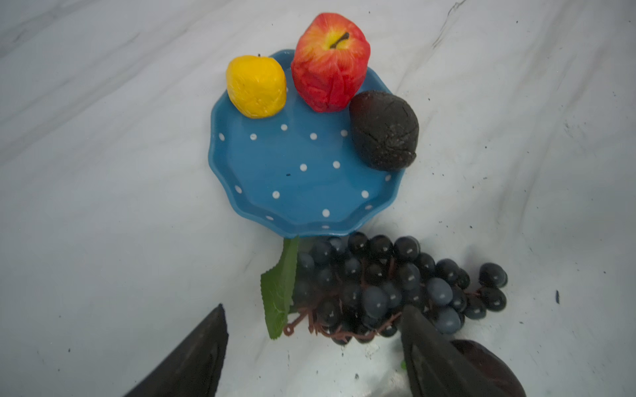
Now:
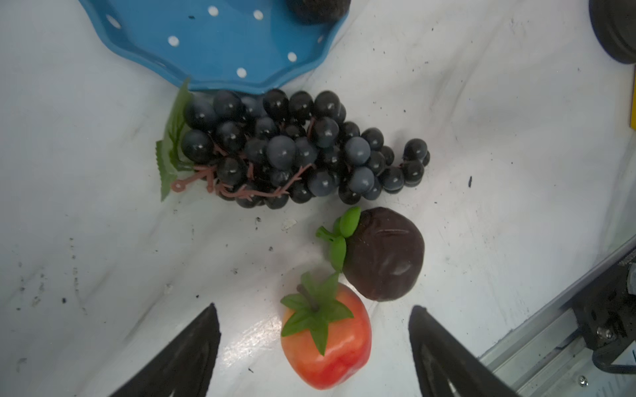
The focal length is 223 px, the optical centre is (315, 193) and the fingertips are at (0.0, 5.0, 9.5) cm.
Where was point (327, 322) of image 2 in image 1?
out of view
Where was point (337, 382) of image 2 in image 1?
out of view
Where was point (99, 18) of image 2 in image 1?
[230, 189]
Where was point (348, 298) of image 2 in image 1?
out of view
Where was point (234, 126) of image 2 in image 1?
[329, 271]
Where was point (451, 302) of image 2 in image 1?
out of view
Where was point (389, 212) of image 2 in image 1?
[477, 351]
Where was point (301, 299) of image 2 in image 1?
out of view
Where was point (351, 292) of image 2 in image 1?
out of view
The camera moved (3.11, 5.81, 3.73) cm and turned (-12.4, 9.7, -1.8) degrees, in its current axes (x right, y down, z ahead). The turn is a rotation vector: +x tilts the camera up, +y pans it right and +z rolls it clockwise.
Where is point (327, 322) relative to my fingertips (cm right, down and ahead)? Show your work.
Same point in image 1: out of view, so can't triangulate
Depth ≈ 12.9 cm
Right of the camera ≈ 0.7 cm
Down from the camera ≈ 7.0 cm
From the fingertips = (right, down, depth) - fingertips = (0.7, 7.0, 12.9) - (0.0, 5.0, 9.5) = (0.7, 2.0, 3.4) cm
Would closing now pinch that exact spot? no
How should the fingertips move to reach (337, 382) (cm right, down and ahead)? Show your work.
Same point in image 1: out of view, so can't triangulate
Depth ≈ 13.2 cm
Right of the camera ≈ 1.3 cm
Down from the camera ≈ 10.5 cm
From the fingertips = (right, down, depth) - fingertips = (1.3, 10.5, 13.2) - (0.0, 5.0, 9.5) = (1.3, 5.5, 3.7) cm
Would closing now pinch that exact spot? no
